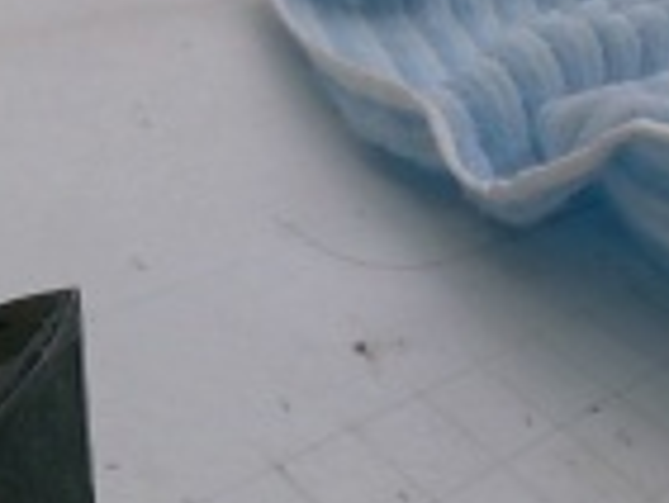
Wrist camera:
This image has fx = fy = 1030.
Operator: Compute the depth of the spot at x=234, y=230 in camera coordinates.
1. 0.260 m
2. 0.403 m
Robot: 1.
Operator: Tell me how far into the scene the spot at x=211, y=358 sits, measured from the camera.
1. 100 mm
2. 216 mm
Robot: 2.
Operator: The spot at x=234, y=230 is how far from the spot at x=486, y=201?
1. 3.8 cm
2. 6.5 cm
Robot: 2.
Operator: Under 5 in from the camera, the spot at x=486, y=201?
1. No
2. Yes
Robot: 1.
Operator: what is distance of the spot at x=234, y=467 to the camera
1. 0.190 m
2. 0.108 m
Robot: 1.
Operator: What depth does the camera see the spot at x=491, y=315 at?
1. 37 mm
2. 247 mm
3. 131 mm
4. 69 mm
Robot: 2.
